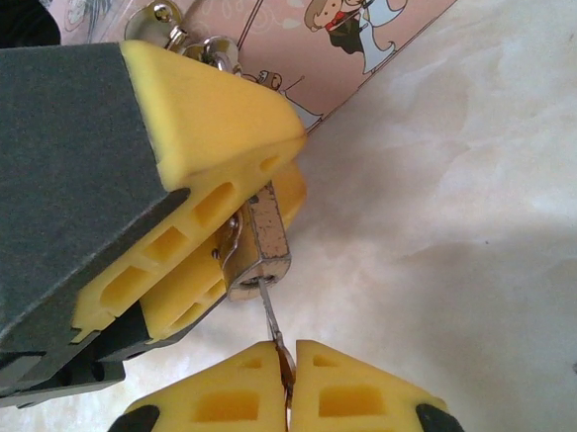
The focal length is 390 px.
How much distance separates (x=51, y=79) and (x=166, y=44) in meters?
0.047

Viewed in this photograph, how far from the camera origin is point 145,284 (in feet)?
0.275

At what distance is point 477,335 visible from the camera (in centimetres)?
10.1

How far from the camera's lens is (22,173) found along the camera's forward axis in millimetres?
68

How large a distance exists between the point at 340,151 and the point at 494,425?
0.329 feet

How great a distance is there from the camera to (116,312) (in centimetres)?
8.2

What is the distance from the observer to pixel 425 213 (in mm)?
121

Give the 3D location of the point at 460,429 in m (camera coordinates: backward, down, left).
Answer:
(-0.058, 0.032, -0.026)

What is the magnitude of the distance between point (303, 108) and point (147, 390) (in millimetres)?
162

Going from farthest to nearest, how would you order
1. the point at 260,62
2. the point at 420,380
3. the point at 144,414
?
the point at 260,62, the point at 420,380, the point at 144,414

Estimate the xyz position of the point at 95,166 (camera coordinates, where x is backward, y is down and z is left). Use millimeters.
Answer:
(-69, -9, 35)

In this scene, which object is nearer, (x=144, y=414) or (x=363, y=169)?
(x=144, y=414)

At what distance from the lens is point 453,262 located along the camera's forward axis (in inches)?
4.35

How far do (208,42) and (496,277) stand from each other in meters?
0.105

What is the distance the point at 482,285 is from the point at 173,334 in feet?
0.292

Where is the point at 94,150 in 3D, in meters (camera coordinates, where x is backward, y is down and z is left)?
(-0.070, -0.012, 0.035)

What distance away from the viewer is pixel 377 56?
144 millimetres

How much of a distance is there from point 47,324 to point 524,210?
0.111m

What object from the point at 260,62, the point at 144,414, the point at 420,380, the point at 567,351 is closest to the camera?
the point at 144,414

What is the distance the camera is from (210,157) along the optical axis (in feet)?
0.235

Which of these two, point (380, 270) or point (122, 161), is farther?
point (380, 270)

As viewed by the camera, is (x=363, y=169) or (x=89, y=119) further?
(x=363, y=169)

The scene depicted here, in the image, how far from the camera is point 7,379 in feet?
0.226
